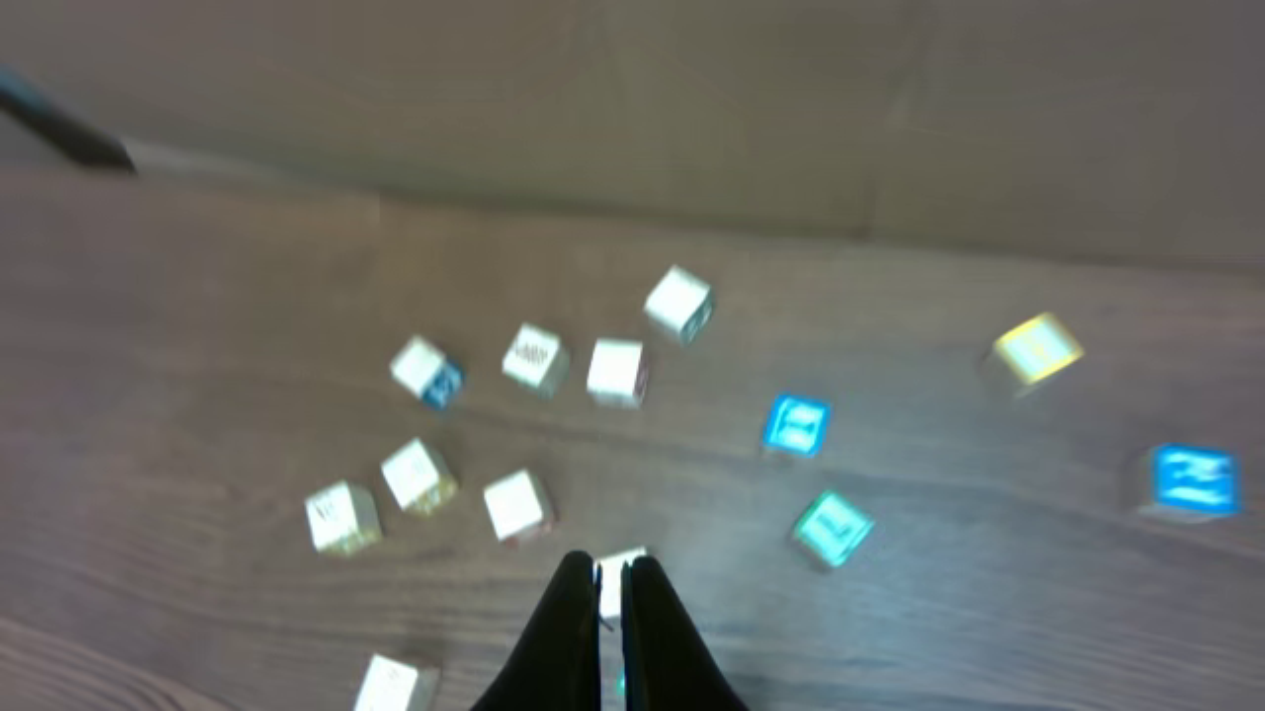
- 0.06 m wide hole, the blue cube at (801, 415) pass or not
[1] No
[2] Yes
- [2]
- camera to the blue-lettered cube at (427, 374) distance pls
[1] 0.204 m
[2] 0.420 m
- [2]
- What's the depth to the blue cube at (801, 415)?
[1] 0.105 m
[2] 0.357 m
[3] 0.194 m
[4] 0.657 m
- [2]
